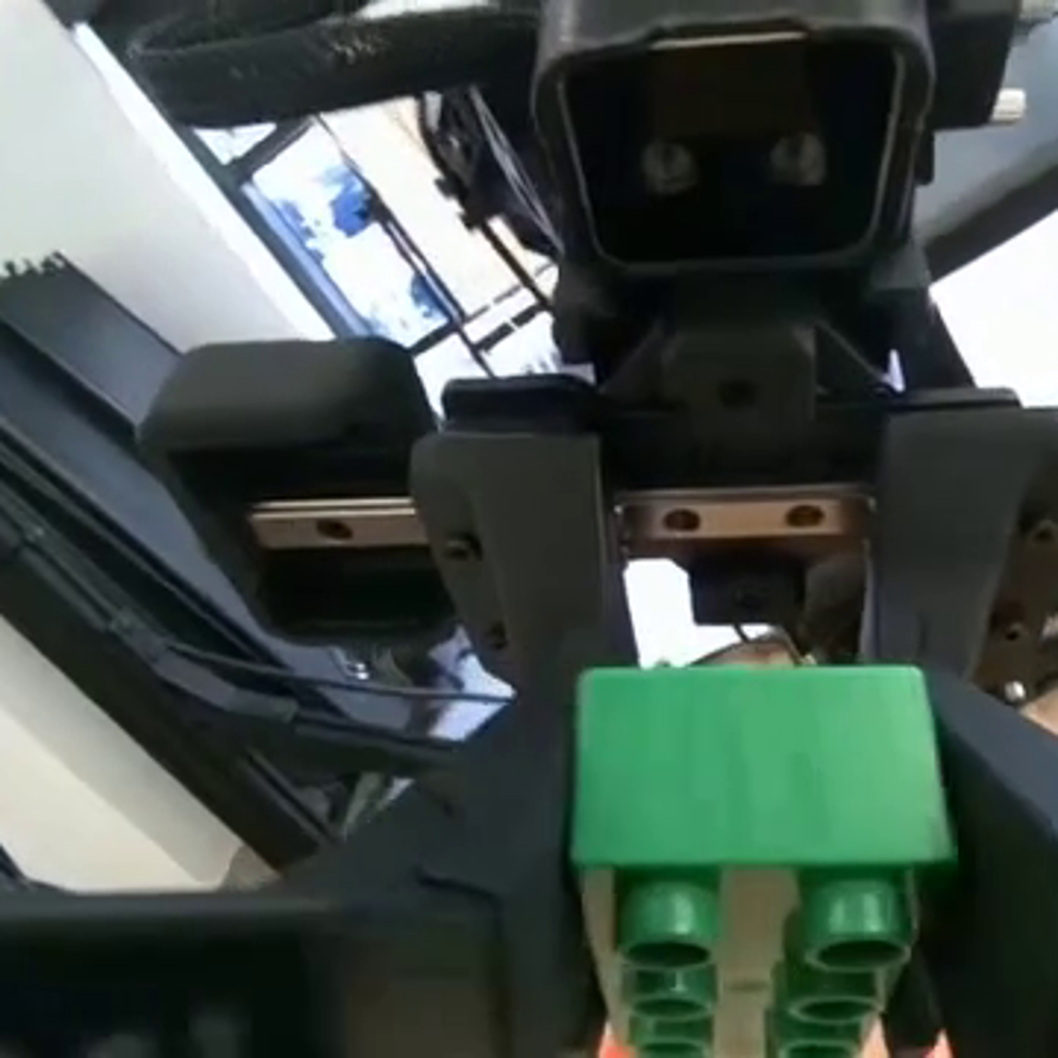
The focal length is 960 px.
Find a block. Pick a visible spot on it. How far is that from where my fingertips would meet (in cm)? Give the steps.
Where the fingertips would meet: at (738, 695), depth ≈ 10.9 cm
Block: at (756, 812), depth ≈ 7.5 cm
Forward = object depth - fingertip depth = 7.5 - 10.9 = -3.4 cm
Right of the fingertips ≈ -0.2 cm
Down from the fingertips ≈ 0.4 cm
Distance = sqrt(forward^2 + right^2 + down^2) = sqrt((-3.4)^2 + (-0.2)^2 + 0.4^2) = 3.4 cm
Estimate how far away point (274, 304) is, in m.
3.267
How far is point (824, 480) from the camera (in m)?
0.148
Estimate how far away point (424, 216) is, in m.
3.095
